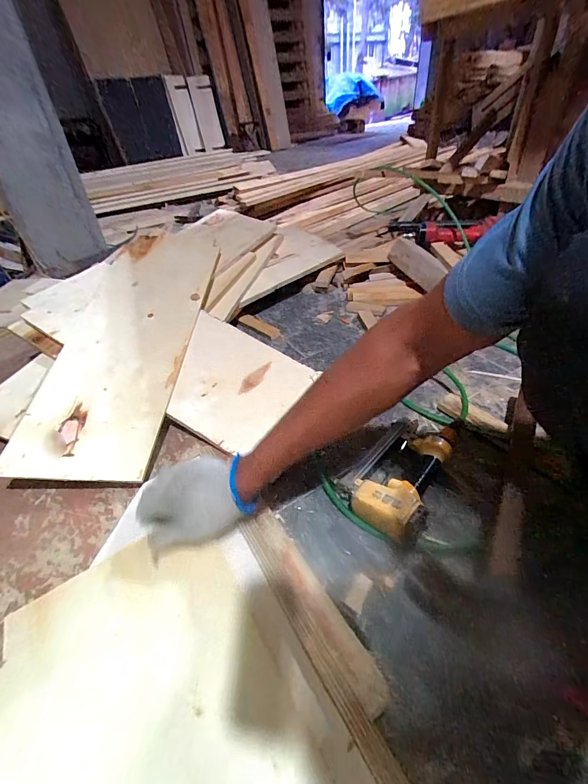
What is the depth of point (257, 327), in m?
0.879
